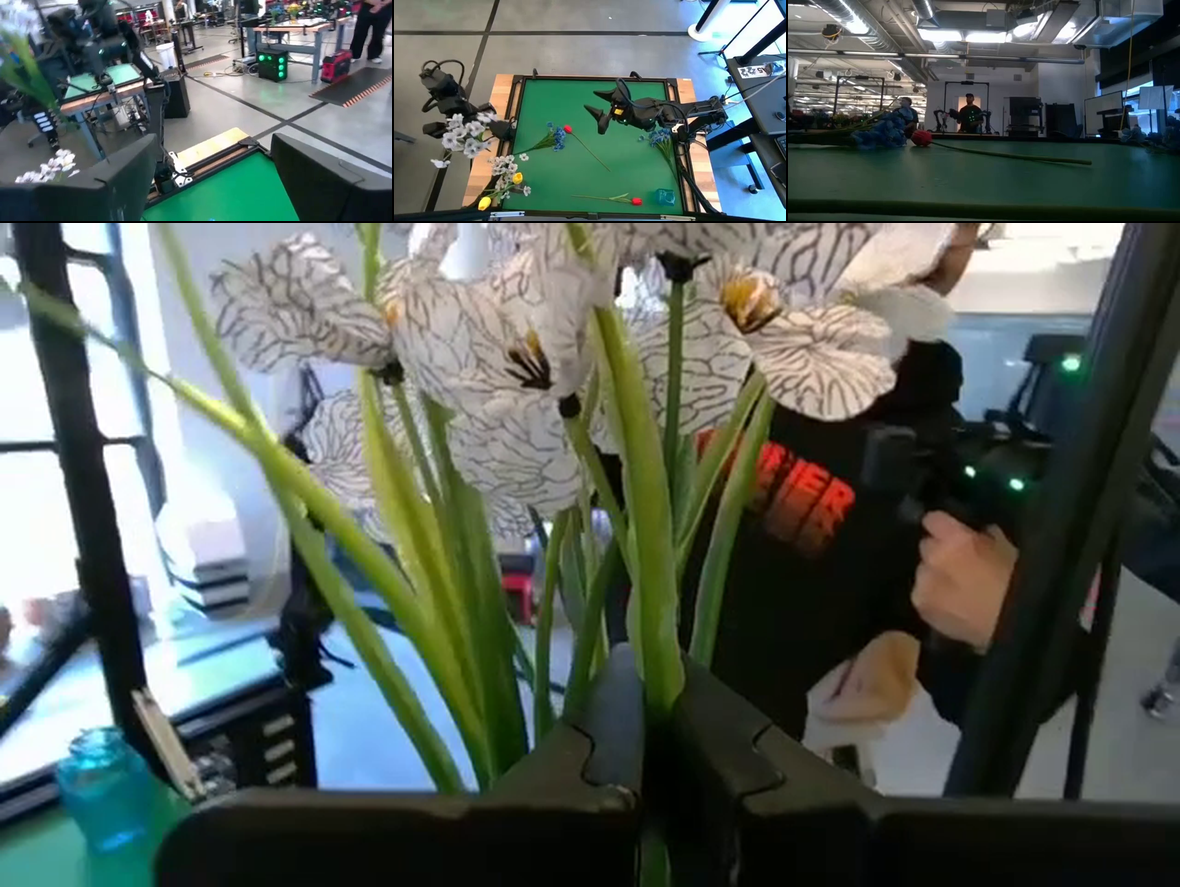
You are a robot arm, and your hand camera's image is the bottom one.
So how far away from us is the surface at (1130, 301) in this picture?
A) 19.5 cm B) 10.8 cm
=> A
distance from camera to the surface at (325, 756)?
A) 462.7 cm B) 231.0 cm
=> B
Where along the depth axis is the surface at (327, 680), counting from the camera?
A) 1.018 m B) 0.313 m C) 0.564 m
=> A
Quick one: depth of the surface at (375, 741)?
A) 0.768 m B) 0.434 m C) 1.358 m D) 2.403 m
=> D
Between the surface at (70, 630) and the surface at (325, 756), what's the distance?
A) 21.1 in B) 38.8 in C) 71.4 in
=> C
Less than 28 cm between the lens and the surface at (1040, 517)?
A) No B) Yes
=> B
